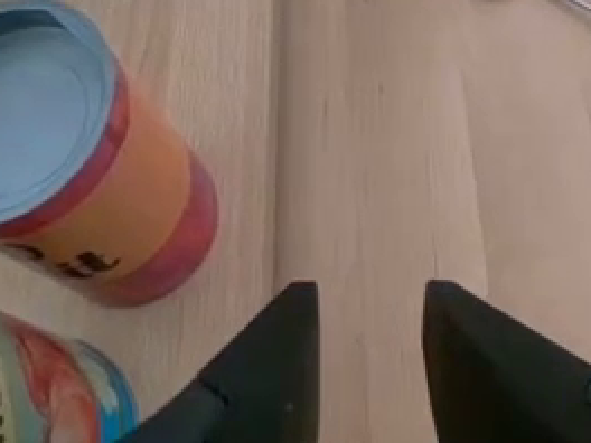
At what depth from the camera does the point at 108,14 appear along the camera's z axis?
295mm

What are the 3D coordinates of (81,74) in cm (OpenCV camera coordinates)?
(-5.4, -3.7, 18.4)

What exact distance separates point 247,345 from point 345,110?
0.234 m

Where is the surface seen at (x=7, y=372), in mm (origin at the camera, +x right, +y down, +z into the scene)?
(-64, 33, 163)

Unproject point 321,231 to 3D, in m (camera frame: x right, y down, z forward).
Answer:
(0.010, 0.004, 0.289)

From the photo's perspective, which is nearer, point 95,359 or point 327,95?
point 95,359

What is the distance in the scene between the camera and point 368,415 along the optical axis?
0.261m

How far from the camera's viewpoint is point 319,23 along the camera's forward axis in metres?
0.324

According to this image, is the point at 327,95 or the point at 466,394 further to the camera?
the point at 327,95

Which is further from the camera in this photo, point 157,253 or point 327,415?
point 327,415

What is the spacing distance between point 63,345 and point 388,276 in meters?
0.125

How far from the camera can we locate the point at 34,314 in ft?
0.831

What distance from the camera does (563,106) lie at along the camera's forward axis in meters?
0.285

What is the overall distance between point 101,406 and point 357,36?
191 millimetres

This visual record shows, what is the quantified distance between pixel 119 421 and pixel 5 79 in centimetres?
10.3

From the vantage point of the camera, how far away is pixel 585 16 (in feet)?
0.971

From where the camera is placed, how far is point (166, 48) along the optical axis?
0.283 m

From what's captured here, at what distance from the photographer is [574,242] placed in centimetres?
26.5

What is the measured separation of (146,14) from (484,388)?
0.811 ft

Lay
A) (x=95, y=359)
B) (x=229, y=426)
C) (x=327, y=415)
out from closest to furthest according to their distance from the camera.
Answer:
(x=229, y=426)
(x=95, y=359)
(x=327, y=415)

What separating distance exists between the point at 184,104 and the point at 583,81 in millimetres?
158

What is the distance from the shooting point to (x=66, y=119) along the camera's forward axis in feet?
0.593

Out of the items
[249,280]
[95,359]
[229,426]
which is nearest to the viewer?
[229,426]
